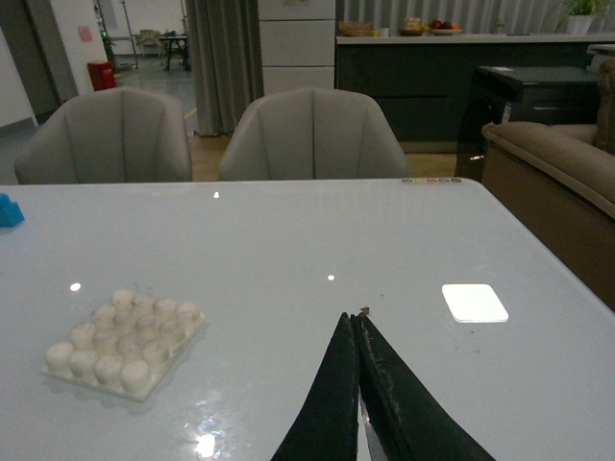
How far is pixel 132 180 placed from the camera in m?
1.068

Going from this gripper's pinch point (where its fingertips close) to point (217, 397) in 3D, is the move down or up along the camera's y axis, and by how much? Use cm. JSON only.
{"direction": "down", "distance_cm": 14.2}

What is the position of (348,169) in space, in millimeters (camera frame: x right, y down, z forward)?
(105, -174, 1013)

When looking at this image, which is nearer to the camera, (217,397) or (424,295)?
(217,397)

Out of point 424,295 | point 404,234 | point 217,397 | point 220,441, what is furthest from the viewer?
point 404,234

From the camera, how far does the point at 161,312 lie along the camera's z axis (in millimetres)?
456

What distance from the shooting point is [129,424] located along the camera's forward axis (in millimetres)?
361

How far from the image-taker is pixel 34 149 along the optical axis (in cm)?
101.9

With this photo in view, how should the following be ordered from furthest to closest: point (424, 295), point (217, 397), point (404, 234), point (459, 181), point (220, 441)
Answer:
point (459, 181)
point (404, 234)
point (424, 295)
point (217, 397)
point (220, 441)

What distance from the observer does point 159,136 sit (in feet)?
3.305

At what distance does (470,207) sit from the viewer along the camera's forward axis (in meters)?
0.769

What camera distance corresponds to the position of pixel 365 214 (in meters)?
0.747

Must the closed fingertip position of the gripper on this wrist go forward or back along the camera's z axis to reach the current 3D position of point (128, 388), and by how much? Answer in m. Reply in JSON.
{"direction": "forward", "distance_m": 0.271}

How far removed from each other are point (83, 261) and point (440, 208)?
65.1 cm

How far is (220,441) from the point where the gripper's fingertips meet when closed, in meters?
0.309

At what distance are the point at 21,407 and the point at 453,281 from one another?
1.762 feet

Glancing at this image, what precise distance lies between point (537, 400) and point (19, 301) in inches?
25.53

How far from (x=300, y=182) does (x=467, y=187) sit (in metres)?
0.378

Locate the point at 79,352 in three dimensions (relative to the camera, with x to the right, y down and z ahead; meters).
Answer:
(-0.240, 0.124, 0.397)

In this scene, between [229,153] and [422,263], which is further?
[229,153]

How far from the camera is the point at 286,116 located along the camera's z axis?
1004 mm

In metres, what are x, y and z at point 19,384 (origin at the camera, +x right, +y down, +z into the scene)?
(-0.305, 0.158, 0.400)

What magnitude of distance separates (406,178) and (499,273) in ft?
1.272

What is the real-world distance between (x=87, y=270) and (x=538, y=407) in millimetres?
619

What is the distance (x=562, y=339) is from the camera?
1.494ft

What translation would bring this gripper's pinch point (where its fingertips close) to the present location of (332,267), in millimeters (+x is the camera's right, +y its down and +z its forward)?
(28, 27, 490)

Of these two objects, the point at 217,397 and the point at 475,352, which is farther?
the point at 475,352
